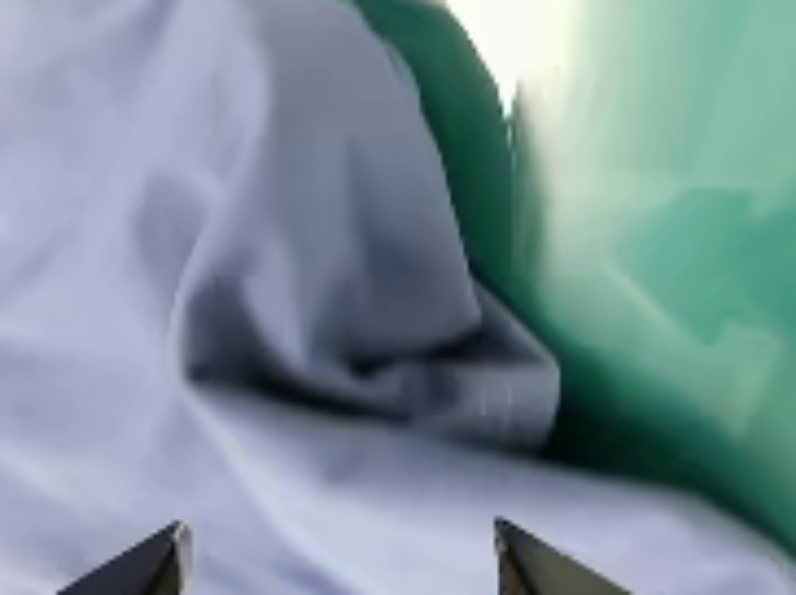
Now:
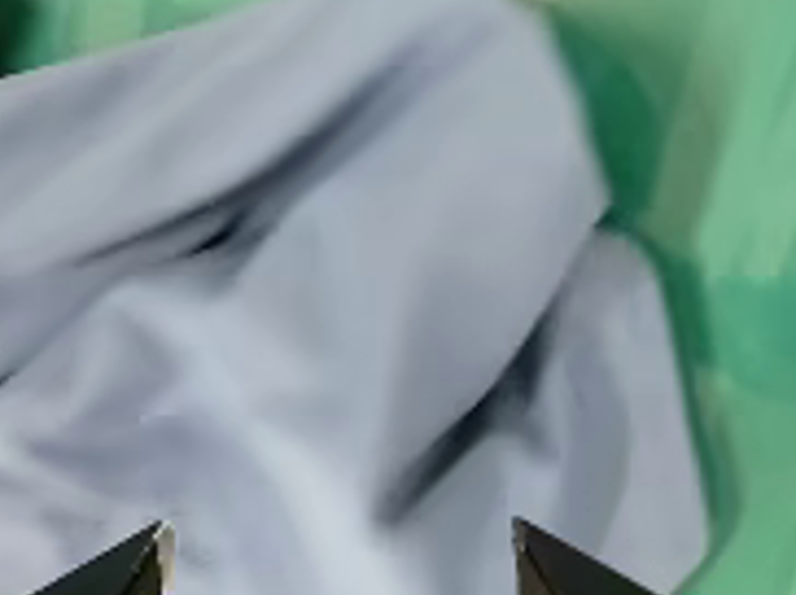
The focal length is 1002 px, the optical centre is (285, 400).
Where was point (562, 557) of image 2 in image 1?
on the gripper
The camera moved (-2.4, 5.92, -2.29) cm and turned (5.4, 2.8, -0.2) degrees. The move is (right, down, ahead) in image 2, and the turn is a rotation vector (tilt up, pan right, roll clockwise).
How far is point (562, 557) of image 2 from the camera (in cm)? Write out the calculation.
Match in image 1: it moves with the camera, so can't triangulate
Depth ≈ 14.7 cm
